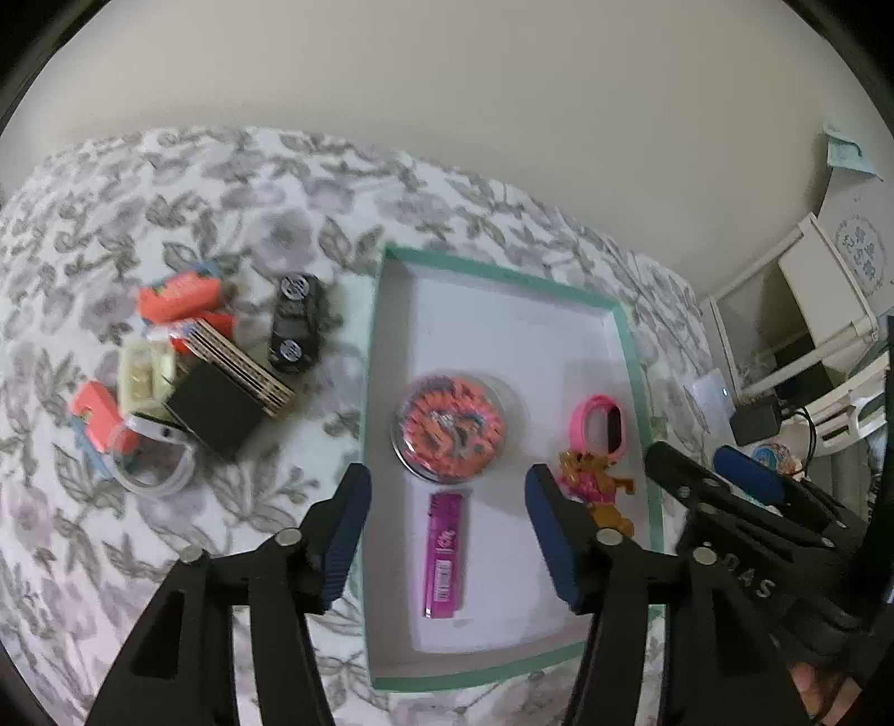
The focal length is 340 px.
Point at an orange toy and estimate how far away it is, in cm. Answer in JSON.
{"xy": [450, 427], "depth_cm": 20.6}
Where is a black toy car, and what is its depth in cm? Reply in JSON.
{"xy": [295, 324], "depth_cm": 20.3}
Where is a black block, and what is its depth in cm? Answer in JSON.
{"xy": [215, 404], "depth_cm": 15.9}
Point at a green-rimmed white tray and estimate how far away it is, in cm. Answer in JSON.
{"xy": [628, 347], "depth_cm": 28.9}
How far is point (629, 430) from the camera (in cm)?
27.7
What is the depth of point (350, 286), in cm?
25.1
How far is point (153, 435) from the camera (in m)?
0.136
